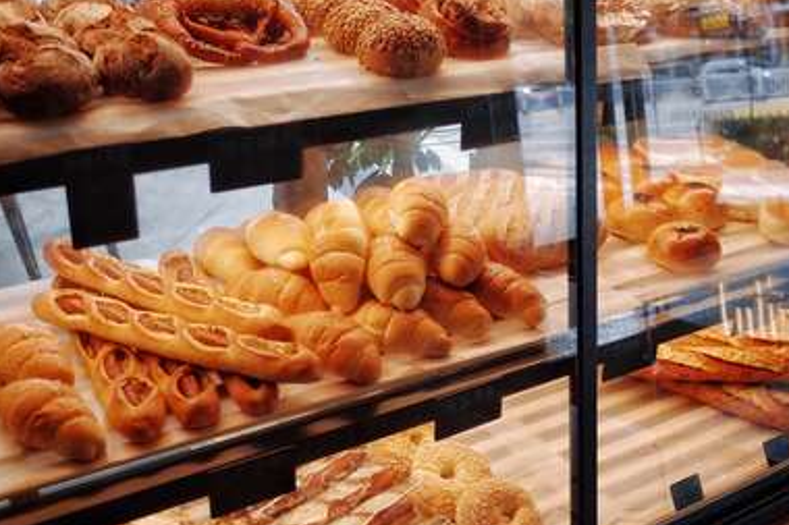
The baguette at (x=175, y=337) — depth? I need it in meters. I'd estimate 1.62 meters.
Determine the length of the baguette at (x=175, y=337). I need it in meters. It's 0.30 meters long.
At what distance from the camera does the croissant at (x=339, y=252) appear? I need it in meters. About 1.74 meters.
Before I pick it up, is the croissant at (x=339, y=252) wider than 0.03 meters? Yes
